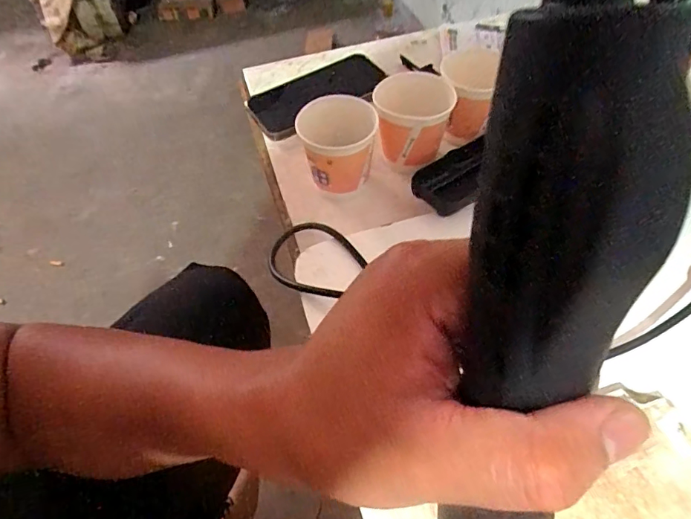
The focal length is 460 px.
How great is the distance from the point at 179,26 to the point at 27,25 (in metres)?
0.628

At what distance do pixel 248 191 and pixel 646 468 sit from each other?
1222mm

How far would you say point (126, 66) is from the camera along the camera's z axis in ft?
5.455

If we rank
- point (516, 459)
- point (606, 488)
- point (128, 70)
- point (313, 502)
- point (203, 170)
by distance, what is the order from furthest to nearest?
point (128, 70) > point (203, 170) > point (313, 502) > point (606, 488) > point (516, 459)

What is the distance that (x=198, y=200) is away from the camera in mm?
1348

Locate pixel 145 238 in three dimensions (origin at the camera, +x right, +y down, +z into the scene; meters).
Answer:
(-0.562, -0.059, 1.276)

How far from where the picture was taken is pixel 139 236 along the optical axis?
1.276 metres

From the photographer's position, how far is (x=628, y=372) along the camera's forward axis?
0.314m

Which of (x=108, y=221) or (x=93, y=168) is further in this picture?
(x=93, y=168)

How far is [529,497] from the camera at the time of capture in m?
0.110

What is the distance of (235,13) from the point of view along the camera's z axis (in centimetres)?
206.5

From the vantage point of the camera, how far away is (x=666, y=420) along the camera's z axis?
0.286 metres

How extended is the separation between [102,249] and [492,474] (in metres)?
1.360

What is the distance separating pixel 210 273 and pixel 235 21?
201.0 centimetres

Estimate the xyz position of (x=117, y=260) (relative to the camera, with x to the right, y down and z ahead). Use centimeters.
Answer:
(-63.2, 0.3, 125.9)

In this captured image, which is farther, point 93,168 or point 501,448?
point 93,168

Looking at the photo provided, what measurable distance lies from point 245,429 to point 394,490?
67mm

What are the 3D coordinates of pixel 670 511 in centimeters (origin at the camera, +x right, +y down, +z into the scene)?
(18.4, 14.2, 25.7)

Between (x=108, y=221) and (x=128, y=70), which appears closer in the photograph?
(x=108, y=221)

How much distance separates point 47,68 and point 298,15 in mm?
1069

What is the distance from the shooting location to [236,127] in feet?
5.230

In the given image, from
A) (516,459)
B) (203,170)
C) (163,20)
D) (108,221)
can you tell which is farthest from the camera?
(163,20)

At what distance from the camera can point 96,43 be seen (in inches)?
70.85
